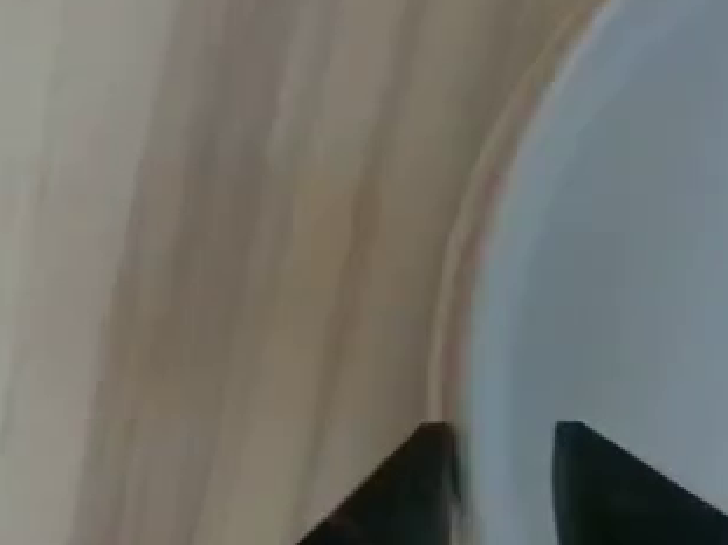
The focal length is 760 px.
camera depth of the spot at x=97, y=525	7.3 inches
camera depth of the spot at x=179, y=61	7.0 inches
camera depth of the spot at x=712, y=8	5.2 inches
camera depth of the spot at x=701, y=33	5.3 inches
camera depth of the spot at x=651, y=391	5.7 inches
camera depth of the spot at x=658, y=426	5.7 inches
